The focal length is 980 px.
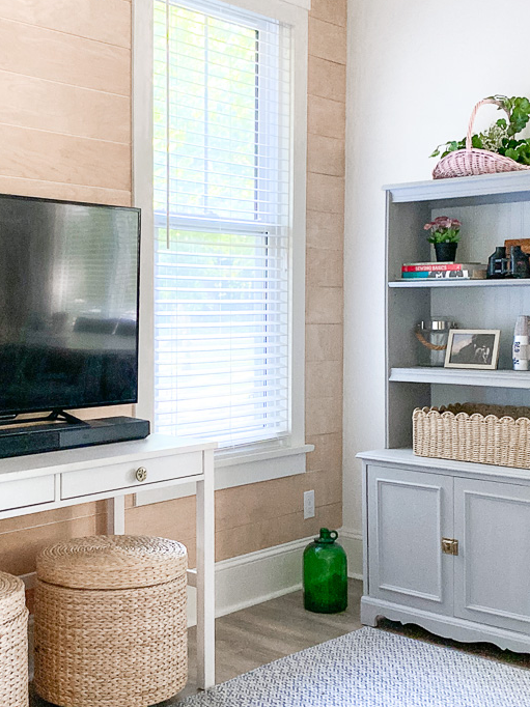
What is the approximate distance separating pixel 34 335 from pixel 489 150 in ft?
5.89

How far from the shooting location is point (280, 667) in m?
3.17

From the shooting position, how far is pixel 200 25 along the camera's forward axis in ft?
11.9

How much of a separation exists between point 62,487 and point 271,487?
59.8 inches

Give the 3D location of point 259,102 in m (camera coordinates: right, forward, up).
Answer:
(-0.02, 3.90, 0.99)

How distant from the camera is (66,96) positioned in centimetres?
313

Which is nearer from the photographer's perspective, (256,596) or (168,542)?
(168,542)

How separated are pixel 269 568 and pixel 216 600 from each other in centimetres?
31

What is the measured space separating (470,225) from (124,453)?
6.14 feet

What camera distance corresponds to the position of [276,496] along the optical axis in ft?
13.0

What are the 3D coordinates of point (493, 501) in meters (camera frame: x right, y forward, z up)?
(0.76, 3.31, -0.50)

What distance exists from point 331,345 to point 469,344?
694 mm

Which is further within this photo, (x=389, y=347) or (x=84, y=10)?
(x=389, y=347)

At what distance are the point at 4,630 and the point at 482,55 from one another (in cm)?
280

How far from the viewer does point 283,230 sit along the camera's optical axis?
399 cm

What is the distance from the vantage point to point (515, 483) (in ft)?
10.7

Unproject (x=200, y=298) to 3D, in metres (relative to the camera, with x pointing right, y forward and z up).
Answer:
(-0.24, 3.64, 0.21)

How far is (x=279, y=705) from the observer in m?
2.86

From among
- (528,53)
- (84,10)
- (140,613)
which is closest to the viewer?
(140,613)

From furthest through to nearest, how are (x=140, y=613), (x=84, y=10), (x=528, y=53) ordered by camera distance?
(x=528, y=53), (x=84, y=10), (x=140, y=613)

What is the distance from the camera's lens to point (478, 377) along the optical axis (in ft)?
11.6

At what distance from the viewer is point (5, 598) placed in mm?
2397
